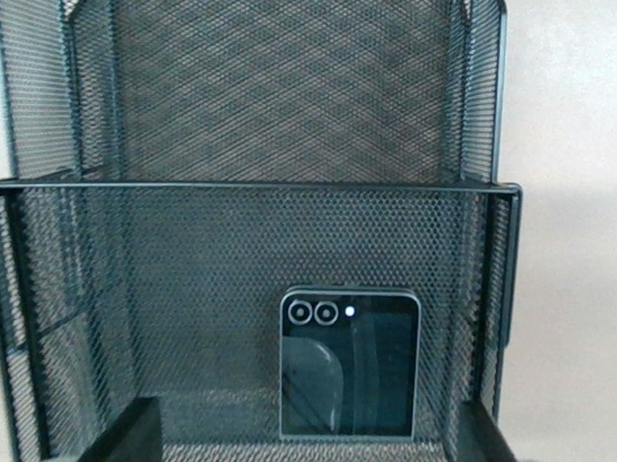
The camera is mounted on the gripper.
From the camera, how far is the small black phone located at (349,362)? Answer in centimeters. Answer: ~26.5 cm
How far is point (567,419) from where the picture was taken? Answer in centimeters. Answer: ~41.9 cm
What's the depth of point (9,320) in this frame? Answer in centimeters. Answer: ~26.8 cm
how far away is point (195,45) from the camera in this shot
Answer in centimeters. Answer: ~36.6 cm
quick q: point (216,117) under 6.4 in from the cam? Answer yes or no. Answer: no
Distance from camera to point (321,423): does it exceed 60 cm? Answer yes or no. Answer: no
